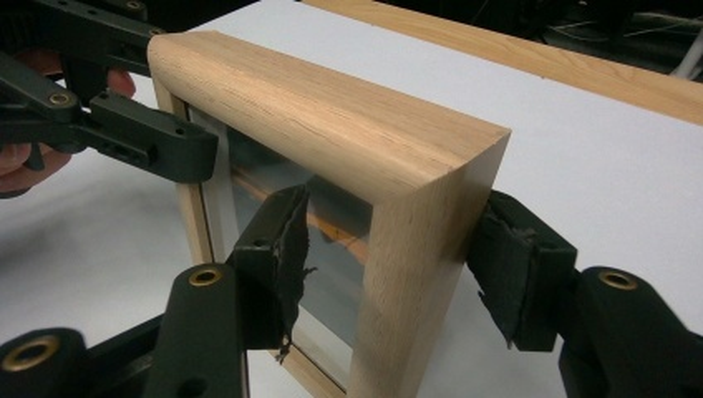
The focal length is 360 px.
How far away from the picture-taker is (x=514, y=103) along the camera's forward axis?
0.906ft

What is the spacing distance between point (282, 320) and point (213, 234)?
4.08 inches

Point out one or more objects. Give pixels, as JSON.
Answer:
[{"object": "glass pane", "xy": [257, 161]}]

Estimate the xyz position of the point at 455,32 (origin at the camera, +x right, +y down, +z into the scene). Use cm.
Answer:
(12.1, -19.3, 41.7)

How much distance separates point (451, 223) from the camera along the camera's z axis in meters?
0.067

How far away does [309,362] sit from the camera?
13.1 cm

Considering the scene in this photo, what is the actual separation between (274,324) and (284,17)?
46.5 cm

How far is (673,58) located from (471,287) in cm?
173.7

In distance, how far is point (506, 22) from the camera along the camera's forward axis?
128.3 centimetres

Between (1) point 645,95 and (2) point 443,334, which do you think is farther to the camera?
(1) point 645,95

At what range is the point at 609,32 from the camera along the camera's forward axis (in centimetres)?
134.1

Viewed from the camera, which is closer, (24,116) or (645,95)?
(24,116)

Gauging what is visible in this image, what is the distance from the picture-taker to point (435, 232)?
0.064 meters

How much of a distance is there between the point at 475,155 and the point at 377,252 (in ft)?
0.084

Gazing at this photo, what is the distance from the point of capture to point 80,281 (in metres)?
0.206

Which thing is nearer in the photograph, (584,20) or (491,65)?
(491,65)

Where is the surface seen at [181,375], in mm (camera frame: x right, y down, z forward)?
(-22, 23, 46)

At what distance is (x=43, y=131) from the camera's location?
0.358 ft
